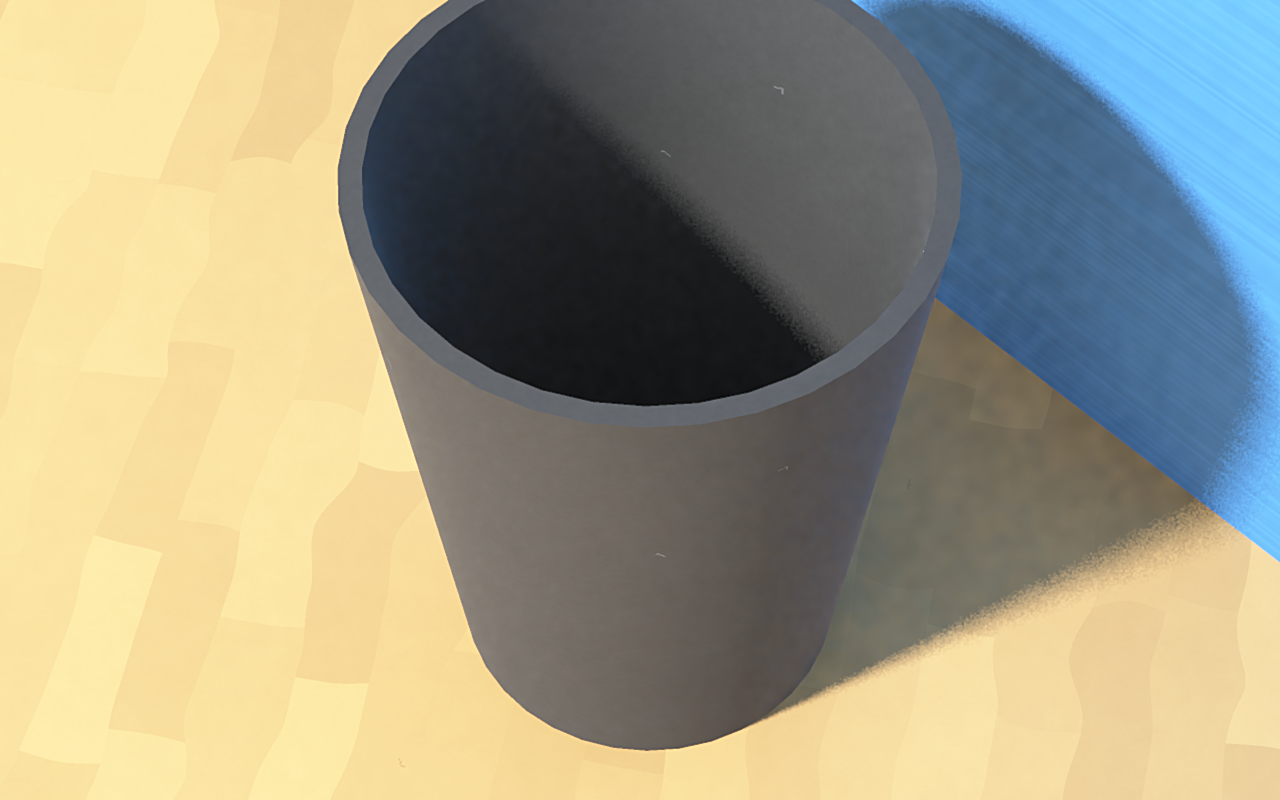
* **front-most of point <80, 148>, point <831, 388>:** point <831, 388>
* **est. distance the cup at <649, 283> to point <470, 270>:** 31 mm
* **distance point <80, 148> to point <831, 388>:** 186 mm
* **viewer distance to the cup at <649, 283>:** 476 mm
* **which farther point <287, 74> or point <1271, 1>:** point <287, 74>
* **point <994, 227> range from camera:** 496 mm
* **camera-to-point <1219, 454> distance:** 488 mm
